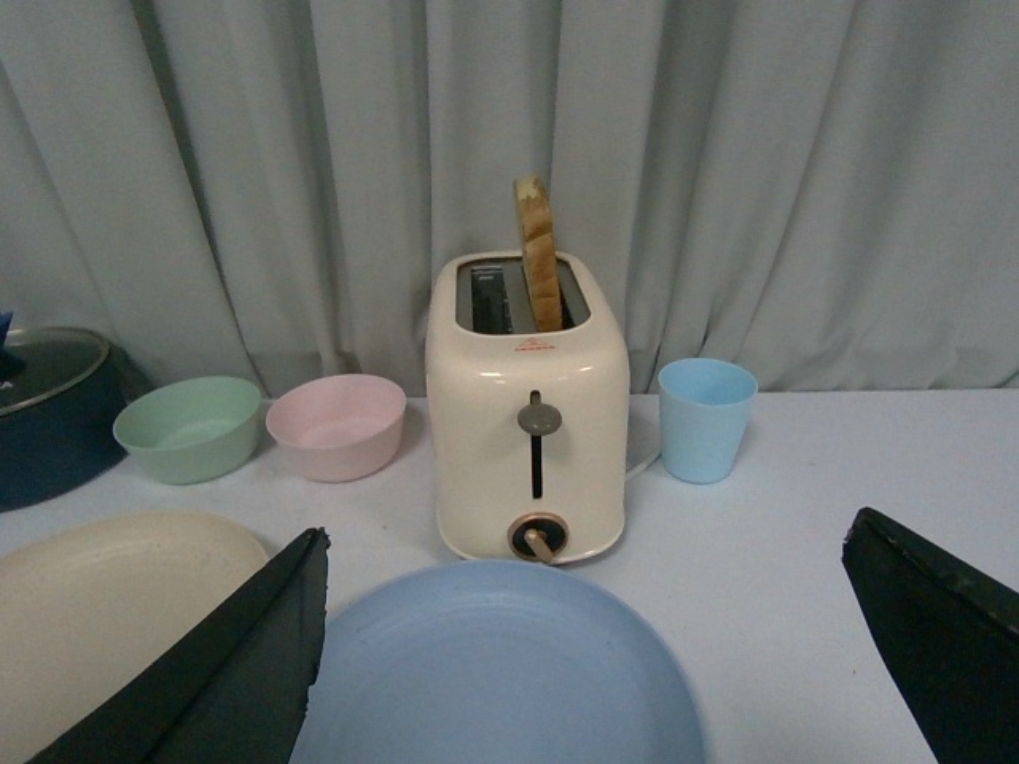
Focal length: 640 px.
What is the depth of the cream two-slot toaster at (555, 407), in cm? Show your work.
Physical span ~ 12.3 cm
Edge pixels: (429, 407), (628, 407)
Span in pixels = 628 - 429 = 199 px
Depth = focal length * physical span / span in pixels = 640 * 12.3 / 199 = 39.6 cm
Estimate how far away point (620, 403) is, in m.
0.390
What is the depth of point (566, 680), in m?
0.364
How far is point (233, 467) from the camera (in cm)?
55.3
